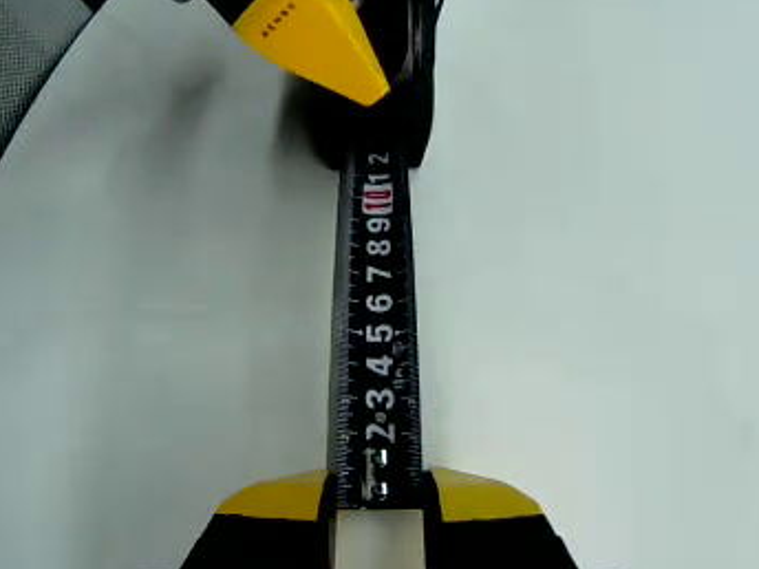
The tape measure at (376, 404) appears at a camera distance of 11.7 cm.
The true width of the tape measure at (376, 404) is 2.3 cm.
